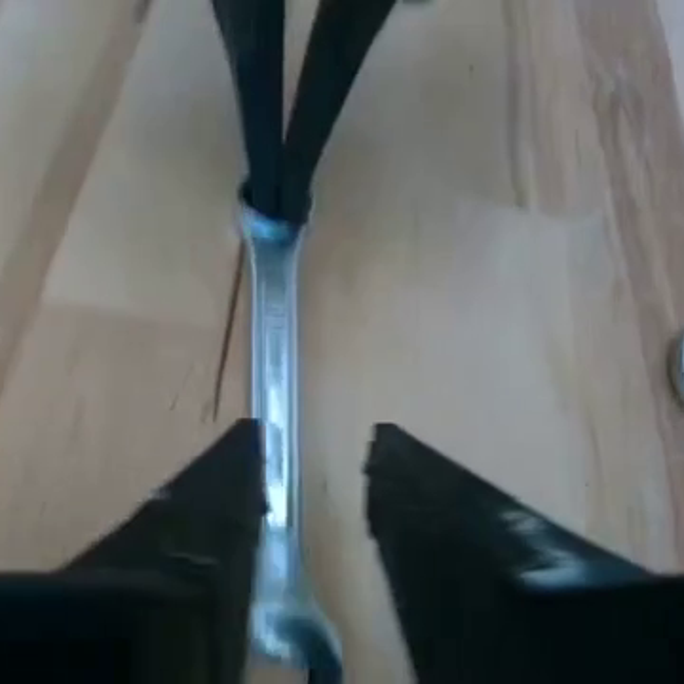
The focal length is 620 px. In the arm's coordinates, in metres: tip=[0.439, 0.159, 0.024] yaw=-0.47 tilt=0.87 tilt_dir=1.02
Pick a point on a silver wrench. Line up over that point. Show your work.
Silver wrench: pixel (295, 637)
Spot straight below the gripper: (295, 489)
Error right in the picture ≈ 0.000 m
Error up in the picture ≈ -0.028 m
Picture right, in the arm's axes = (cos(yaw), sin(yaw)) = (cos(-0.47), sin(-0.47)) = (0.892, -0.453)
Picture up, in the arm's axes = (-sin(yaw), cos(yaw)) = (0.453, 0.892)
Move = error right × picture right + error up × picture up = 0.000 × (0.892, -0.453) + (-0.028) × (0.453, 0.892) = (-0.013, -0.025) m
Target = tip + move = (0.439, 0.159) + (-0.013, -0.025) = (0.426, 0.134) m
Length of the move = √((-0.013)² + (-0.025)²) = 0.028 m
Lined up already (within 0.02 m)? 0.028 ≥ 0.02, so no
